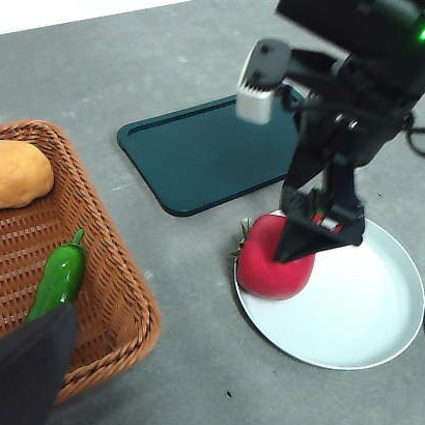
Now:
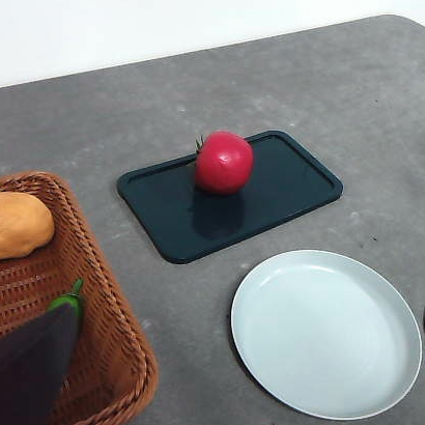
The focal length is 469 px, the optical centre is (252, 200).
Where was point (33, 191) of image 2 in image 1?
[31, 140]
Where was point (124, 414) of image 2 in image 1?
[127, 360]
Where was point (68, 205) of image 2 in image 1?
[68, 155]
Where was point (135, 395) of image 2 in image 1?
[137, 342]
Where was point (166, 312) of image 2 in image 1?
[168, 264]
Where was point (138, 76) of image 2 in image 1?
[137, 25]
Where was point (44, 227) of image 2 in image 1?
[43, 177]
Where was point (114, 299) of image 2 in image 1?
[116, 248]
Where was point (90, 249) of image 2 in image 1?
[91, 199]
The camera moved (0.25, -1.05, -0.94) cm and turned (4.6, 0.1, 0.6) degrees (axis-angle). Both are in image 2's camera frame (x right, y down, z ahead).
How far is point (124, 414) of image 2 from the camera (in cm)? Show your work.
Match in image 1: (127, 360)
Lens distortion: small
Corrected for the turn = (127, 360) rotated by (-4.6, -0.1, -0.6) degrees = (124, 405)
Parallax in y = 405 - 414 = -9 px, too small to triangulate
Estimated depth ~ 33.3 cm
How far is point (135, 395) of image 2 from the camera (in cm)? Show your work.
Match in image 1: (137, 342)
Lens distortion: small
Corrected for the turn = (137, 342) rotated by (-4.6, -0.1, -0.6) degrees = (135, 386)
Parallax in y = 386 - 395 = -9 px, too small to triangulate
Estimated depth ~ 34.4 cm
